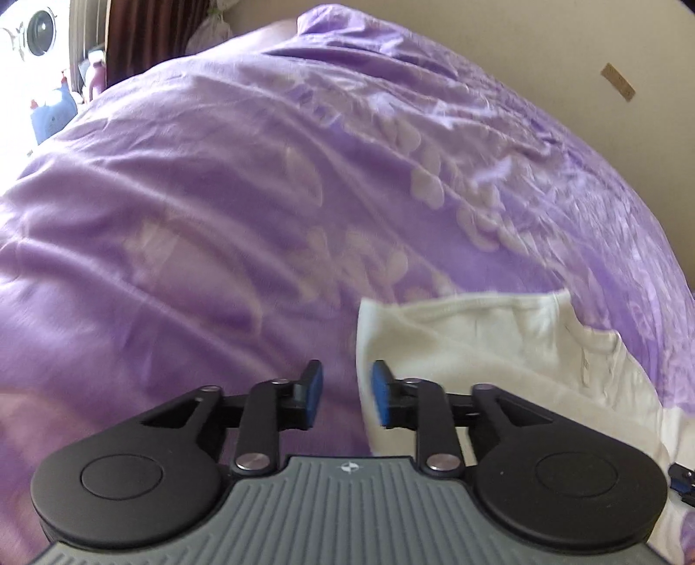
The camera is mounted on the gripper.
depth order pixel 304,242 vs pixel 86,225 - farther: Pixel 304,242
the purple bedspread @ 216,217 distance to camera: 16cm
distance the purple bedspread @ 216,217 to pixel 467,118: 43cm
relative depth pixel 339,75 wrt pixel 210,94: 12cm
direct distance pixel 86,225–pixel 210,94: 14cm
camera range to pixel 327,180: 22cm
